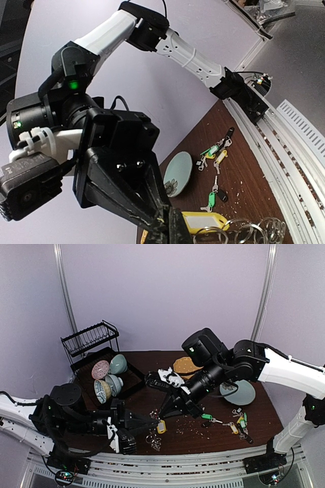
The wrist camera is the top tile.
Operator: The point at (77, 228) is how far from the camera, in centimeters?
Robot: ~61.3 centimeters
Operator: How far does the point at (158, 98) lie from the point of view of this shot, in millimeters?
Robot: ~730 millimeters
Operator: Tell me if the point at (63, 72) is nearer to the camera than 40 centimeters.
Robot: yes
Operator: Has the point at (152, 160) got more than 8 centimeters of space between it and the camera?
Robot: yes
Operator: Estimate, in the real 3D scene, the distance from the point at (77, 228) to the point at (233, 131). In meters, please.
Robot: ~0.773 meters
